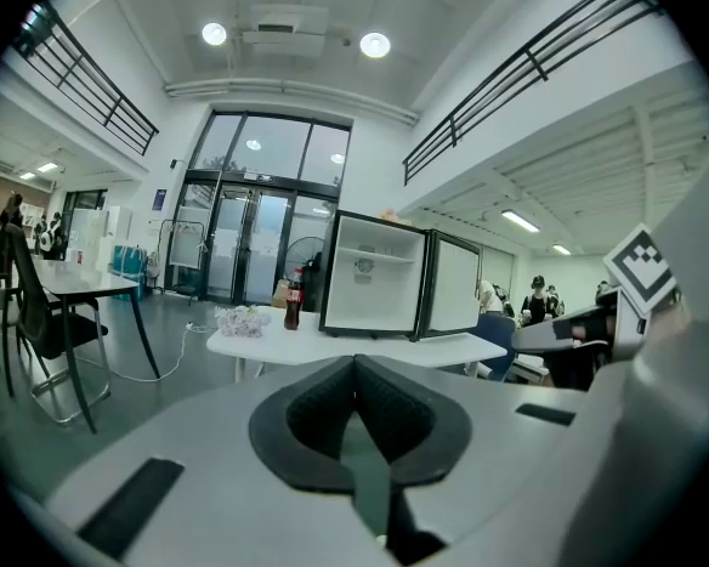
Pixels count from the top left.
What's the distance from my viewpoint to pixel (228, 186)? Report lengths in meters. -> The distance between the lens and pixel (228, 186) is 3.096 m.
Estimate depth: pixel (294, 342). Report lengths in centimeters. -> Pixel (294, 342) lies at roughly 58.8 cm from the camera.
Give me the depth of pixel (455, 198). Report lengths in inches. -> The camera is separated from pixel (455, 198) by 116.6 in.
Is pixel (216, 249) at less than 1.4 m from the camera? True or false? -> False.
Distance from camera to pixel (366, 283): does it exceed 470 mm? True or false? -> True.
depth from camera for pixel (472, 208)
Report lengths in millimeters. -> The camera sees pixel (472, 208) at a depth of 3193 mm.
